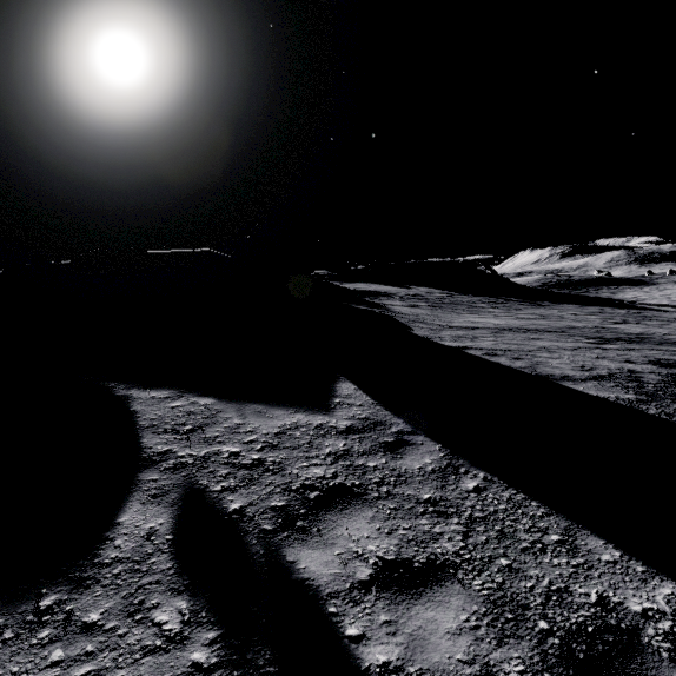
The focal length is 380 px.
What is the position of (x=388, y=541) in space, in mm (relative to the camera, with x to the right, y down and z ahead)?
(401, 1637, 2978)

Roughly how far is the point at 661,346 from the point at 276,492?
15.0 m

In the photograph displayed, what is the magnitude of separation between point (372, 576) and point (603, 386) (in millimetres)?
7300

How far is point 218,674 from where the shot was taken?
1.97 m

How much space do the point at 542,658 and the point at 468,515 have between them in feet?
4.14

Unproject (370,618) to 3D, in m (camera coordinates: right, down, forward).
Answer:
(0.20, 1.76, 2.31)

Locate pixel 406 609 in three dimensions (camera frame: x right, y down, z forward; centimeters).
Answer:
(44, 176, 238)

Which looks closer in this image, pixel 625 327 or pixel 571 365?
pixel 571 365

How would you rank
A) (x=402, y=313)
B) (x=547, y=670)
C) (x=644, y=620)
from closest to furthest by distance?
(x=547, y=670)
(x=644, y=620)
(x=402, y=313)

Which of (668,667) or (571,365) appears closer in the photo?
(668,667)

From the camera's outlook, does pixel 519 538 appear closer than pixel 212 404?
Yes

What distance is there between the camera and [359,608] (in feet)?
7.80

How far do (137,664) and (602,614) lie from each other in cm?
284

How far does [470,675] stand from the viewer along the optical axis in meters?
2.00

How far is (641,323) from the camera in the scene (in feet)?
63.7

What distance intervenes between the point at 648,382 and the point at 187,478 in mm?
9526

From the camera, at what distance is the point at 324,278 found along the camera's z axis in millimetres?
45300

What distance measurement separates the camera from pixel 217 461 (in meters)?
4.05

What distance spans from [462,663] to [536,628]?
59 cm

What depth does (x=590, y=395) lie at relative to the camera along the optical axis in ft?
23.1

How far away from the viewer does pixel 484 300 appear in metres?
27.5

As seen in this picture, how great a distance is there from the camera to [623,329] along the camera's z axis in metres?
16.7

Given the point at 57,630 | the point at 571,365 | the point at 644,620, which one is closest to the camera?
the point at 57,630
